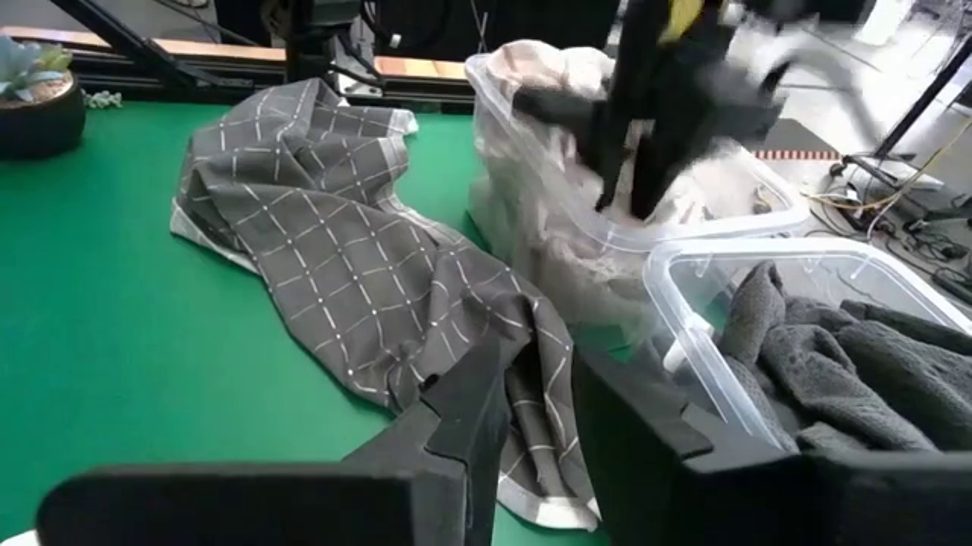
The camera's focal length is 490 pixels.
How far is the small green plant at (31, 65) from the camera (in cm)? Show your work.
Real size ≈ 4.8 cm
Opposite edges: (25, 101), (36, 44)
Size in the image = sqrt((36 - 25)^2 + (101 - 44)^2) = 58 px
Distance = focal length * real size / size in the image = 490 * 4.8 / 58 = 40.6 cm
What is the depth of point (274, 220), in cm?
40.4
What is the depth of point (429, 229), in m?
0.46
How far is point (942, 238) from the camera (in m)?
2.57
